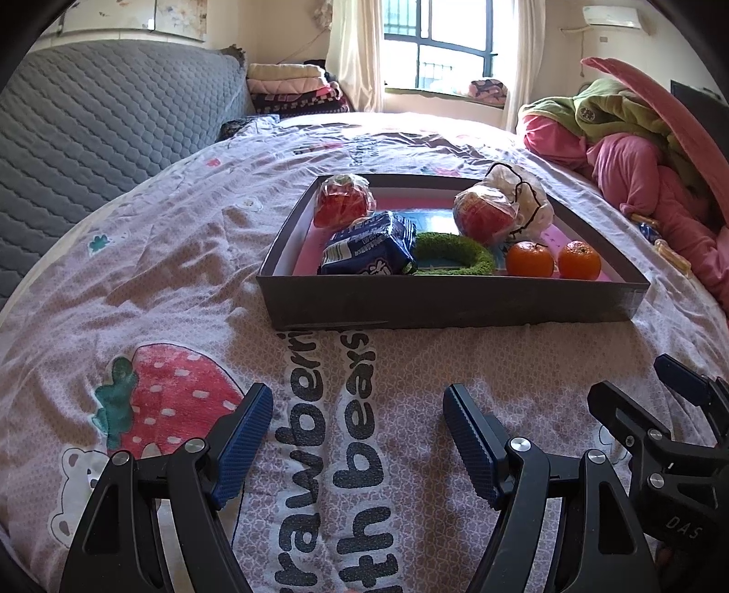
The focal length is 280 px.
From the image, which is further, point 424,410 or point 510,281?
point 510,281

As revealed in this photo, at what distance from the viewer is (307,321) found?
166 millimetres

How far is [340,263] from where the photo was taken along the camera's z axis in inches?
6.42

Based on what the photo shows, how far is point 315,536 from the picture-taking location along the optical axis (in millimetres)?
78

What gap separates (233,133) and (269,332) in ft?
4.168

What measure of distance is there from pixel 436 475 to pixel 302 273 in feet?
0.530

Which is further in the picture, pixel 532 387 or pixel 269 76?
pixel 269 76

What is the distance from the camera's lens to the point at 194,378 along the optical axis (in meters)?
0.121

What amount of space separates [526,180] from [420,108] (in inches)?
107.89

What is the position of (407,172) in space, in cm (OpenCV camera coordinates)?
(7.0, -20.4, 43.0)

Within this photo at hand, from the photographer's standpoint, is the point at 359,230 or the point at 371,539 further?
the point at 359,230

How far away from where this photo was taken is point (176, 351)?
0.135 m

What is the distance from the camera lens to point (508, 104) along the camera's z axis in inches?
84.56

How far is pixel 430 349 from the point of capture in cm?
14.7

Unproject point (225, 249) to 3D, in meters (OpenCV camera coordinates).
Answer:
(-0.129, -0.045, 0.239)

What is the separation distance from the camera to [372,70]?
1964 mm

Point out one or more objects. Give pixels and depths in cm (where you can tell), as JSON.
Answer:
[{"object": "green fuzzy ring", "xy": [457, 253]}, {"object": "dark tray", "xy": [447, 302], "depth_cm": 15.5}, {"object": "blue snack pack", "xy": [369, 251], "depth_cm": 16.0}]

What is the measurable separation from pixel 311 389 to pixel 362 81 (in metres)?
2.730
